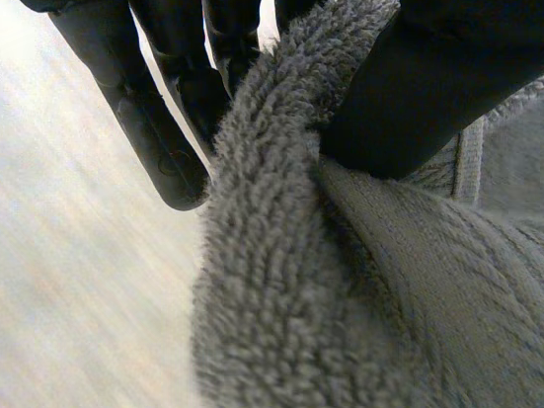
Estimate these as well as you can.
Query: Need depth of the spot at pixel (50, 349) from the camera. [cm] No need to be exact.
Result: 48
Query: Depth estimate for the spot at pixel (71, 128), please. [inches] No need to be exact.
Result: 21
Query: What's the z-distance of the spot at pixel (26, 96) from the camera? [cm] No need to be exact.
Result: 52
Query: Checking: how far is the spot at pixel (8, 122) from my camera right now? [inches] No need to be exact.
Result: 20
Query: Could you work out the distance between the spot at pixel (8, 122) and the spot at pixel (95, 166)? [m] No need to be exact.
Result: 0.12
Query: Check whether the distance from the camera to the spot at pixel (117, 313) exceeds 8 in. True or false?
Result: true
